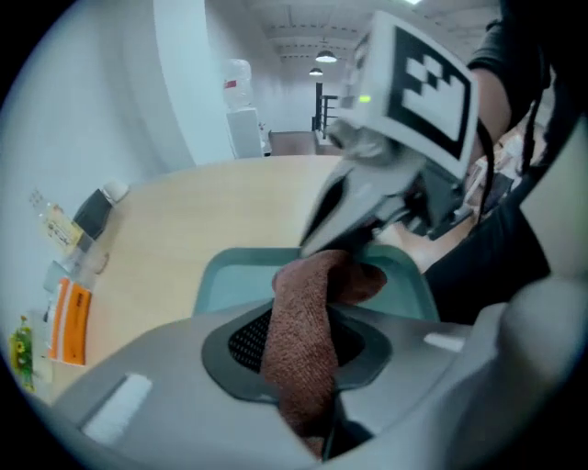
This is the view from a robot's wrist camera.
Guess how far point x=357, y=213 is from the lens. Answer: About 3.4 in.
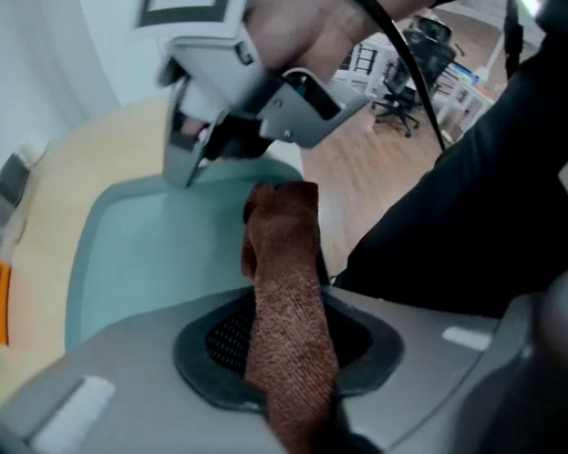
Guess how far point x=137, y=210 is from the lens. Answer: About 5.6 in.
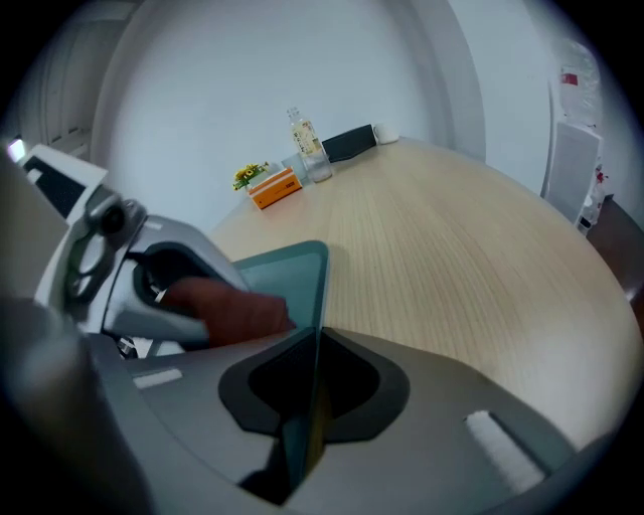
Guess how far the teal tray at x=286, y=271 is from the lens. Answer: About 7.1 in.
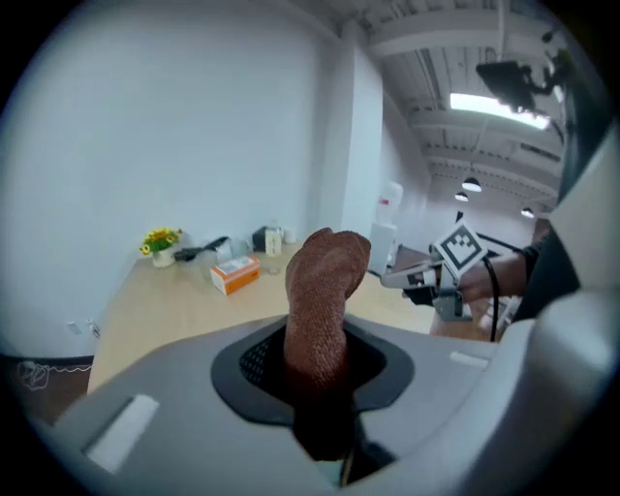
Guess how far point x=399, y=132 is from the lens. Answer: About 76.9 in.
